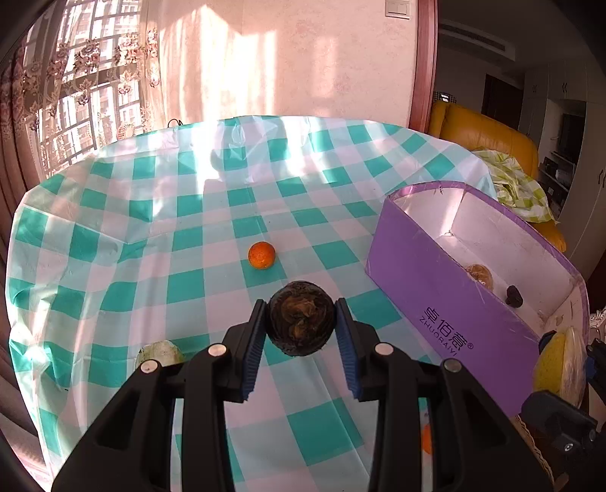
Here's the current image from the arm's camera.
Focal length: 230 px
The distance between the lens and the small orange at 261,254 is 12 inches.
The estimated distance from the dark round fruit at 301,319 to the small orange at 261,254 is 8 inches.
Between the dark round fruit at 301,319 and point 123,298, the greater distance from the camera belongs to point 123,298.
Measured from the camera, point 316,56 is 27 inches away.
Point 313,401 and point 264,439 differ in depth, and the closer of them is point 264,439.
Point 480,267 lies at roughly 11 inches from the camera.
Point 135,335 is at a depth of 9 inches.
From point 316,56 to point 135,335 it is 40 inches.
